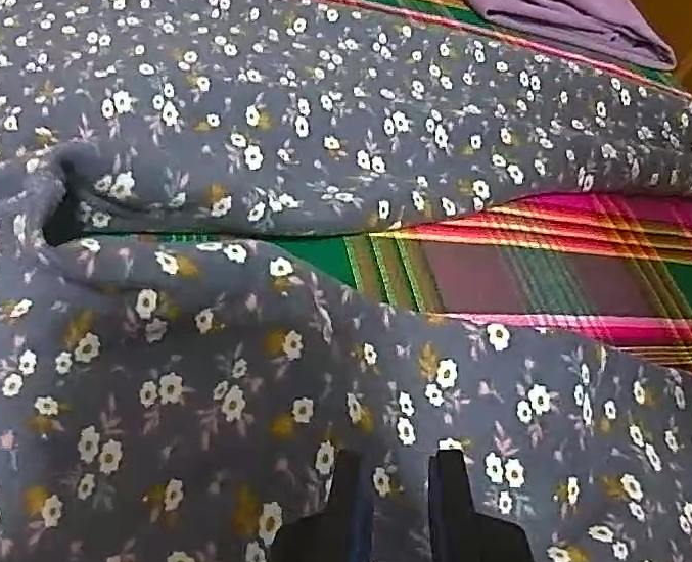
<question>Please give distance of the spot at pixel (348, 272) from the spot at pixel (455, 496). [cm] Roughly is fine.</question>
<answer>About 12 centimetres.</answer>
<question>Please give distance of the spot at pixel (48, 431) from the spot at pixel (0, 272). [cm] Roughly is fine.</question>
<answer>About 5 centimetres.</answer>
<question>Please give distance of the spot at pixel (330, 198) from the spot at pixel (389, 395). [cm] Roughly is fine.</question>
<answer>About 8 centimetres.</answer>
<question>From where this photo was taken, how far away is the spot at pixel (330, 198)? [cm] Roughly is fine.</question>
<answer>About 22 centimetres.</answer>
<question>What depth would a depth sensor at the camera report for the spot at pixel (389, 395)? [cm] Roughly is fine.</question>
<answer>About 18 centimetres.</answer>
